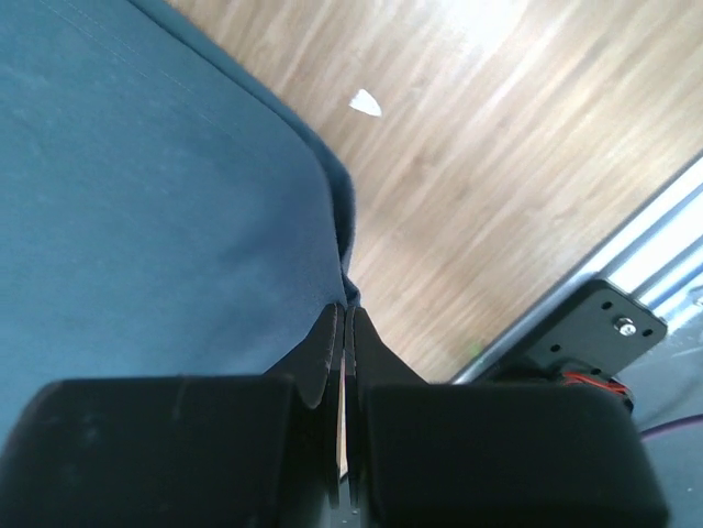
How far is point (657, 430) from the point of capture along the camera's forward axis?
12.77 inches

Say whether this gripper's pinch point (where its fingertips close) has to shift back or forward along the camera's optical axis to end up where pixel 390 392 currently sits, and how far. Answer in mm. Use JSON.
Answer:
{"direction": "back", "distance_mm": 115}

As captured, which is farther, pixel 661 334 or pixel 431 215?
pixel 661 334

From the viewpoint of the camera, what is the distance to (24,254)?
0.228 metres

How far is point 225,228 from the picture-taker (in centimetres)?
22.1

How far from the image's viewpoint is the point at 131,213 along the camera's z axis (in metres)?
0.218

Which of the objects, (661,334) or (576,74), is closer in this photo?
(576,74)

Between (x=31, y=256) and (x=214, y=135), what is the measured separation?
128mm

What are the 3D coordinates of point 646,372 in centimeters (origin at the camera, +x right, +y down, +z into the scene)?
(20.2, 7.5, 29.3)

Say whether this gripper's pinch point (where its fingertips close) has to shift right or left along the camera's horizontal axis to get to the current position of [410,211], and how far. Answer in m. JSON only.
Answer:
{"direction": "right", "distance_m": 0.033}

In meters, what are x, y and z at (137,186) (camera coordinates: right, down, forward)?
(-0.106, -0.038, 0.210)

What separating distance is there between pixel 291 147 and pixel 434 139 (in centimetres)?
6.8

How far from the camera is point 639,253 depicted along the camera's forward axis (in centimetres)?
24.3

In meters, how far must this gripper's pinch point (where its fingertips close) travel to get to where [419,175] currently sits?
0.097

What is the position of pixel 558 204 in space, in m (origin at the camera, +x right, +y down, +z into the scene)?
(0.109, -0.031, 0.227)

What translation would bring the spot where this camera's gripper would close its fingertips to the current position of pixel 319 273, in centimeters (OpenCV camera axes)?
(-1.5, -1.3, 7.2)

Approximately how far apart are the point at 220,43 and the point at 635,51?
0.180 meters

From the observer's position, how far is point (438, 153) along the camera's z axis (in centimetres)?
20.9

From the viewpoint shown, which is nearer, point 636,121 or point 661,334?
point 636,121

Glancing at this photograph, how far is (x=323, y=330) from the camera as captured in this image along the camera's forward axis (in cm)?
11.5

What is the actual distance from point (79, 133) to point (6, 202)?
0.058 m

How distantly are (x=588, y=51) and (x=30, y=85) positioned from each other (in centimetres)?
24.3

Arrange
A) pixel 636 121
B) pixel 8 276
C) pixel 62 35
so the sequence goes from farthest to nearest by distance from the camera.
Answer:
1. pixel 8 276
2. pixel 636 121
3. pixel 62 35

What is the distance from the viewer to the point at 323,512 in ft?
0.264

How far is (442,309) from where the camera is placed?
264mm

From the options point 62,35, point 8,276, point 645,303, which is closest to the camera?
point 62,35

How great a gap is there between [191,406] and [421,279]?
0.732ft
